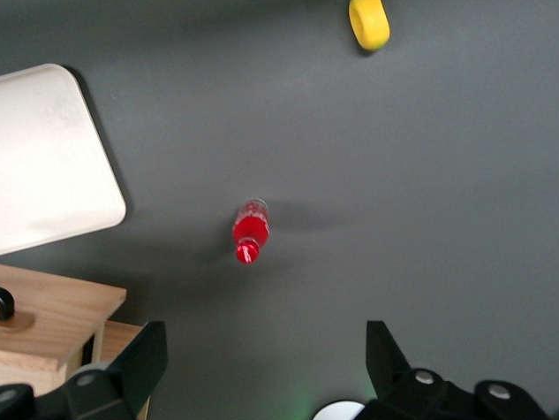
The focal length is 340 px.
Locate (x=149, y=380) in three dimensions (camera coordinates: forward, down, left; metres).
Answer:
(0.127, 0.064, 0.049)

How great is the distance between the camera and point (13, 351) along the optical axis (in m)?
0.38

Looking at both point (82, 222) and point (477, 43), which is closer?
point (477, 43)

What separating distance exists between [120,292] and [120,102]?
319 mm

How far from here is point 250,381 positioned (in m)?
0.69

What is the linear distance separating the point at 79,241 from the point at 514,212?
0.79 metres

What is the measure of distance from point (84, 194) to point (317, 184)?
0.40m

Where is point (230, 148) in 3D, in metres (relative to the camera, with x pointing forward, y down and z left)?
(0.565, -0.102, 0.080)

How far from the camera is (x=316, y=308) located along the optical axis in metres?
0.65

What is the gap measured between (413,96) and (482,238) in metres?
0.29

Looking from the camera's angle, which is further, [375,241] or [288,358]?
[288,358]

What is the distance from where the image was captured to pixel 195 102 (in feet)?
1.79

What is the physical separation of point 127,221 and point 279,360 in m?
0.40

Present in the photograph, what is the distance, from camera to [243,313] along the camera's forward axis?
64.9 cm

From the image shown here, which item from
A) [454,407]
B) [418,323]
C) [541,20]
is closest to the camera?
[454,407]

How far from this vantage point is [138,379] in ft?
0.38

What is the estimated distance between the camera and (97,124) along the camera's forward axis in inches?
21.62

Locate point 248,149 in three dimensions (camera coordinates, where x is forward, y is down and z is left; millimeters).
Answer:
(566, -99, 51)

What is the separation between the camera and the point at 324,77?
537mm

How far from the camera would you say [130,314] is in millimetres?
642

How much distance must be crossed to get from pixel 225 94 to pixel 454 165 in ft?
1.33

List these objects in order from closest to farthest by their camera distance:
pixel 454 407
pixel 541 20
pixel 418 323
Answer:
pixel 454 407, pixel 541 20, pixel 418 323

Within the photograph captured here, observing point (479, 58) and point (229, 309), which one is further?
point (229, 309)
